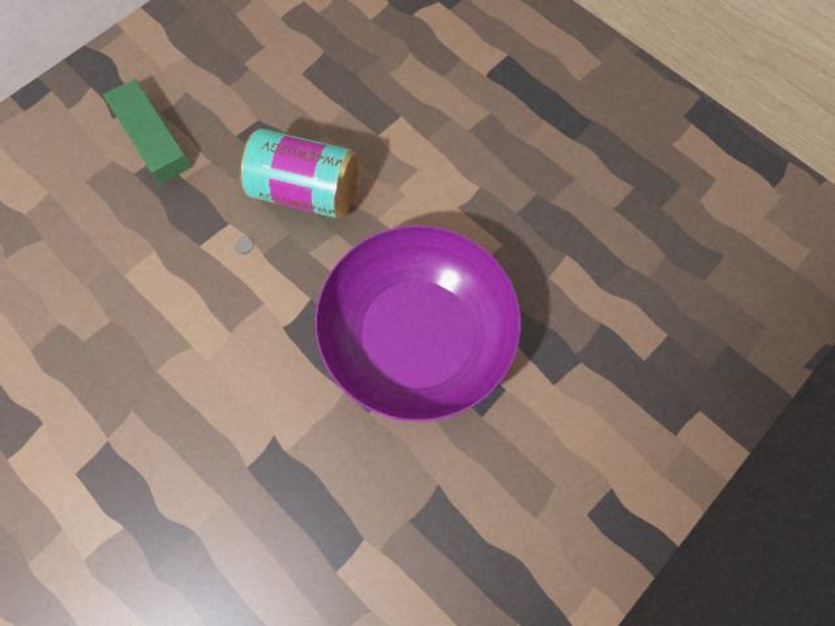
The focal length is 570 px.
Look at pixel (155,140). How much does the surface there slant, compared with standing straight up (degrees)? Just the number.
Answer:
90
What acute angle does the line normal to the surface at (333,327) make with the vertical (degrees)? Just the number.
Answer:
48
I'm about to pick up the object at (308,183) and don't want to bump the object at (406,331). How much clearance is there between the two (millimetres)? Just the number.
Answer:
52
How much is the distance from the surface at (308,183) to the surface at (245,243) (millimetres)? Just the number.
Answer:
107
